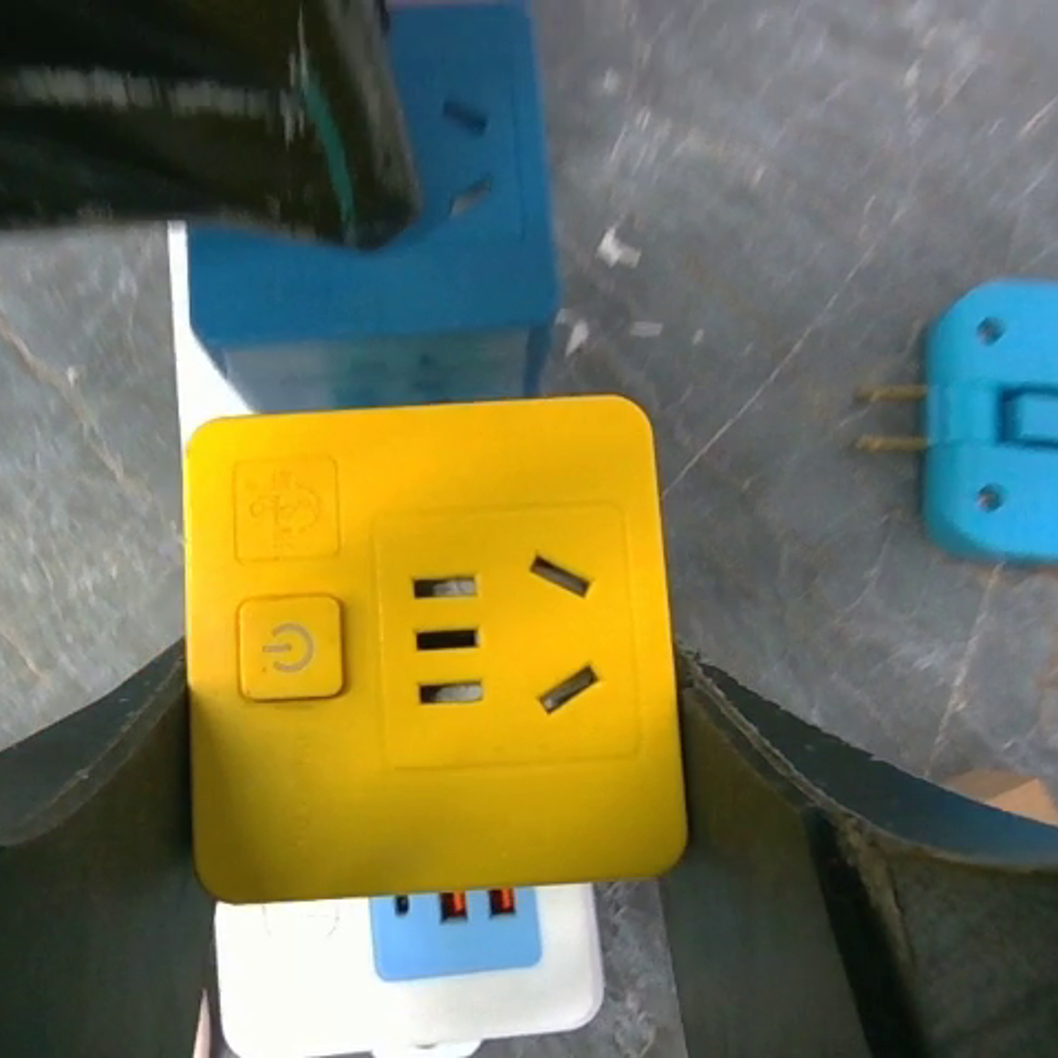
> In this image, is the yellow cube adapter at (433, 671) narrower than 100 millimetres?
Yep.
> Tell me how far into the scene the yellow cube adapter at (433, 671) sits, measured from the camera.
114 millimetres.
